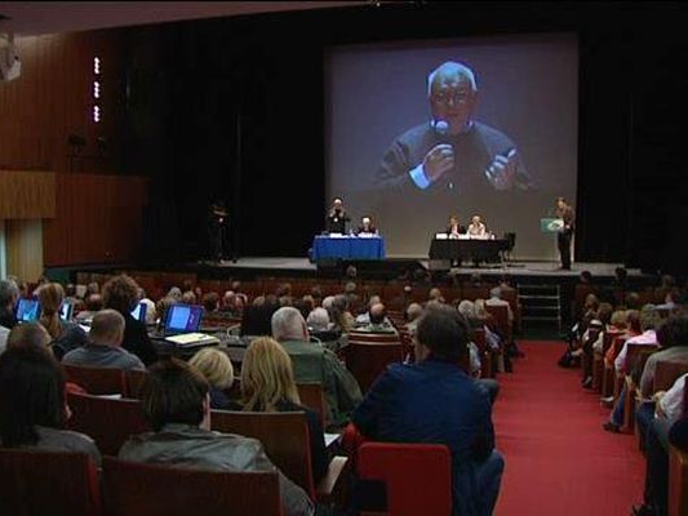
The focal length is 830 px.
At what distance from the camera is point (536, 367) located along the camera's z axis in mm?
10656

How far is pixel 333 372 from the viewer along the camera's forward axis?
4.86m

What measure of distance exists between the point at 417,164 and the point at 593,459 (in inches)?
506

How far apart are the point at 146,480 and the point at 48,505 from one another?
0.46m

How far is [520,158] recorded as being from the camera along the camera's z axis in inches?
707

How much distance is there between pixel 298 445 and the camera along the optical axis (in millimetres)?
3353

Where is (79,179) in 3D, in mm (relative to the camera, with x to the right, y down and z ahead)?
(-5298, -1564, 16621)

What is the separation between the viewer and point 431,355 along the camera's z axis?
368cm

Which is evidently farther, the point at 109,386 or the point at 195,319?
the point at 195,319

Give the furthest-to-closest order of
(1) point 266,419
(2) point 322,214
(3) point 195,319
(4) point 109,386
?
1. (2) point 322,214
2. (3) point 195,319
3. (4) point 109,386
4. (1) point 266,419

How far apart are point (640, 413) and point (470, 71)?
1374 centimetres

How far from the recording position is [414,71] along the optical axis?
1838 centimetres

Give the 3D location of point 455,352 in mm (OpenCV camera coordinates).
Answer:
(490, 419, 3635)

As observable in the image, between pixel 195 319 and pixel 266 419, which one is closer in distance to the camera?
pixel 266 419

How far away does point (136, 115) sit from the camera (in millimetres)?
18281

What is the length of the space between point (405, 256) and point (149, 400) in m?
16.3

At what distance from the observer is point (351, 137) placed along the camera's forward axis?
19125 millimetres

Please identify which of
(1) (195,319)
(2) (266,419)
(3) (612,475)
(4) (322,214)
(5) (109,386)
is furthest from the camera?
(4) (322,214)

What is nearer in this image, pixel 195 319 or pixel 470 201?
pixel 195 319

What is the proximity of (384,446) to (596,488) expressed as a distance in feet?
8.55

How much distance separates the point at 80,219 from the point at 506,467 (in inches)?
505

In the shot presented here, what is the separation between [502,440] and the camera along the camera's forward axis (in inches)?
264

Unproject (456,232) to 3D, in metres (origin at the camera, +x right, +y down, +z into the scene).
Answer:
(2.23, -0.50, 16.39)
